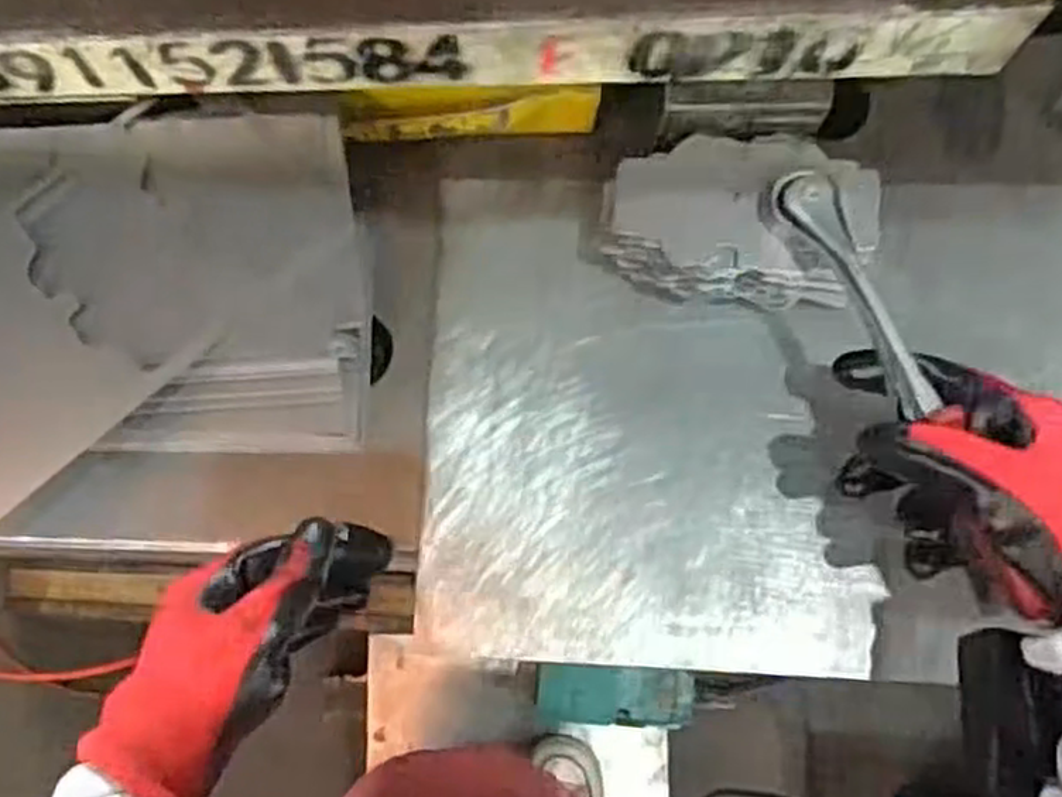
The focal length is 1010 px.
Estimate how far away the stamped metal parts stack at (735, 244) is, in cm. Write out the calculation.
Endpoints: (598, 220), (880, 227)
Real size ≈ 13.8 cm
Size in pixels = √((880 - 598)² + (227 - 220)²) = 282 px
Distance from the camera = focal length × real size / size in pixels = 1010 × 13.8 / 282 = 49.4 cm
